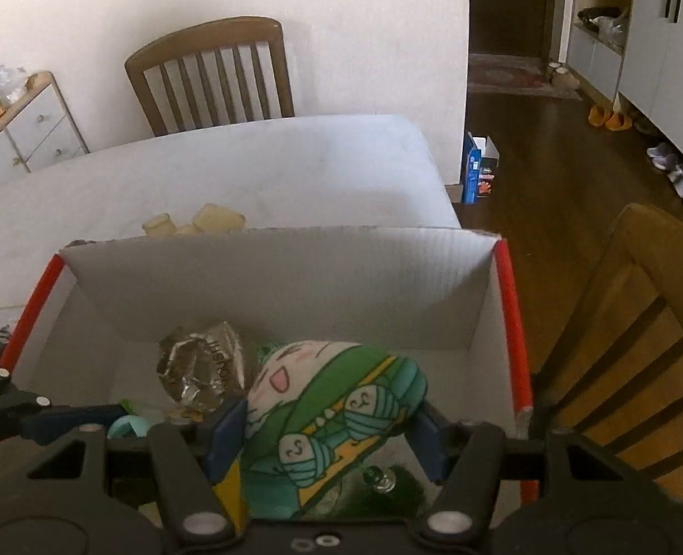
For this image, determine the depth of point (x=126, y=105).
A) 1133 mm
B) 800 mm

A

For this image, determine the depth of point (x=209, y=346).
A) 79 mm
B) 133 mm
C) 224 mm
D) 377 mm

C

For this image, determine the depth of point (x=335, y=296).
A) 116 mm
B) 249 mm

B

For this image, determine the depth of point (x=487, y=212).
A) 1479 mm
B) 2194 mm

A

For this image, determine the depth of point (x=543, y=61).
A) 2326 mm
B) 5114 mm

A

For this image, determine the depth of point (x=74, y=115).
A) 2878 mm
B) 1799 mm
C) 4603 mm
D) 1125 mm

D

